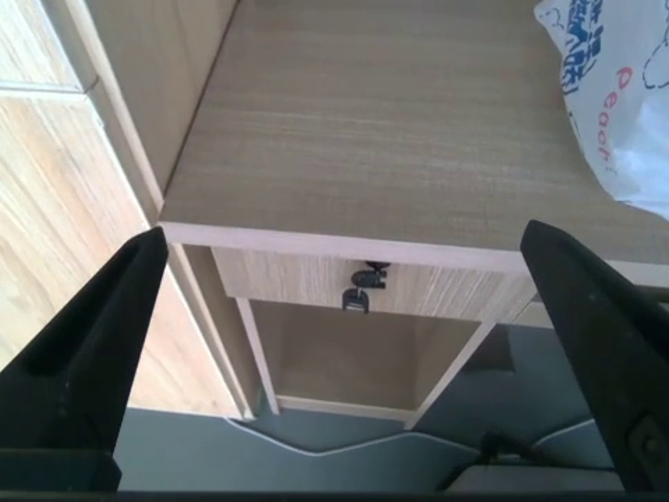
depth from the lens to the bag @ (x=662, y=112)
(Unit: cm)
Roughly 29.8cm
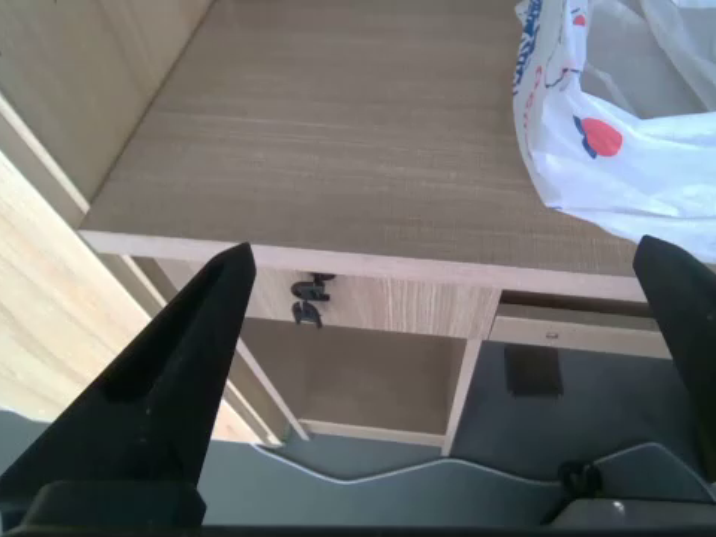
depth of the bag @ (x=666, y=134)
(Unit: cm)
Roughly 25.1cm
